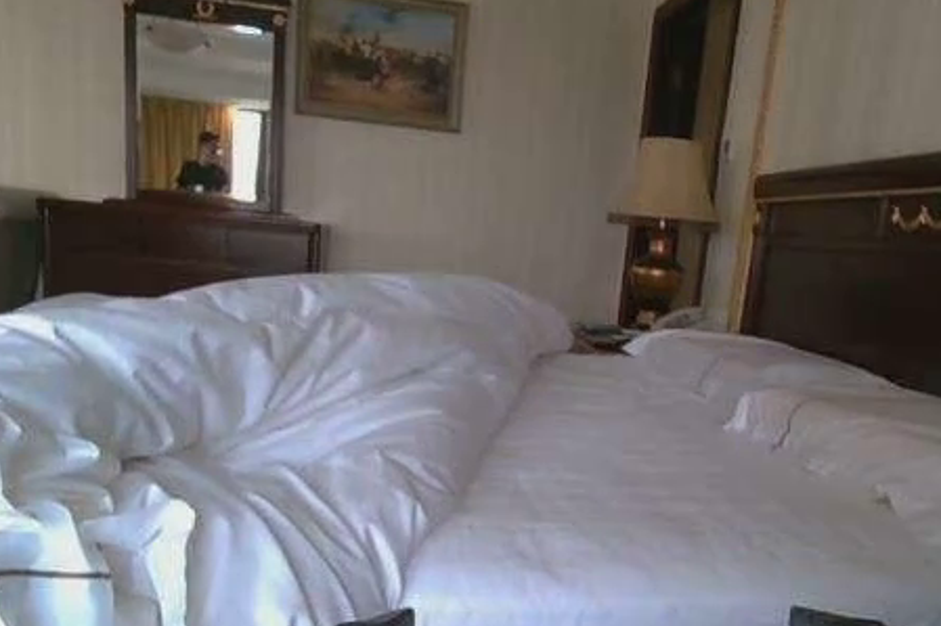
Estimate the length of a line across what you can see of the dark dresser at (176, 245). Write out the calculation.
True span: about 114.4 cm
Edge pixels: (43, 247), (322, 243)
Span in the image = sqrt((322 - 43)^2 + (247 - 243)^2) = 279 px
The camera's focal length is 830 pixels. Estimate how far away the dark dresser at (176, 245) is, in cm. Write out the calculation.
Depth = focal length * true span / span in the image = 830 * 114.4 / 279 = 340.3 cm
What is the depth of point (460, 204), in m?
4.19
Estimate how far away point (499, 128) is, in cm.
414.1
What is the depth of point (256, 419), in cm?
92.0
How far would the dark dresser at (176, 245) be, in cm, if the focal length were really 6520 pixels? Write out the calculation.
Depth = focal length * true span / span in the image = 6520 * 114.4 / 279 = 2673.4 cm
